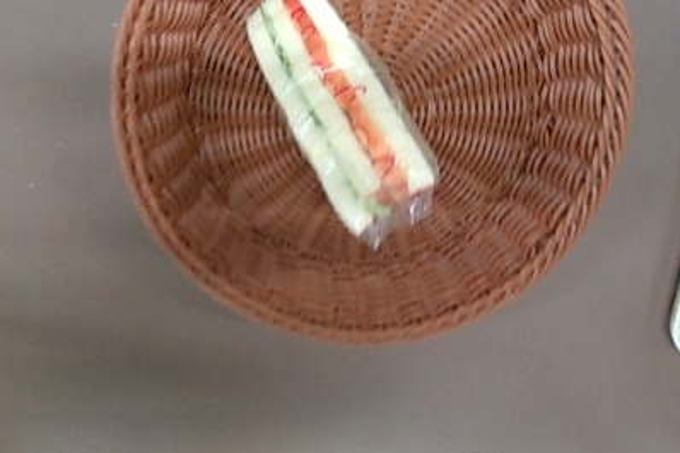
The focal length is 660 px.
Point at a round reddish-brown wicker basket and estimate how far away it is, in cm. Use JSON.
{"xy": [537, 178], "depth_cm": 42.1}
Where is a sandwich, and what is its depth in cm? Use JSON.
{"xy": [339, 105], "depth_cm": 33.2}
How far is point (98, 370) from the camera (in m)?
0.517
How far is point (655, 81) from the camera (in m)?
0.420
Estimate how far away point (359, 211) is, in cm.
32.0
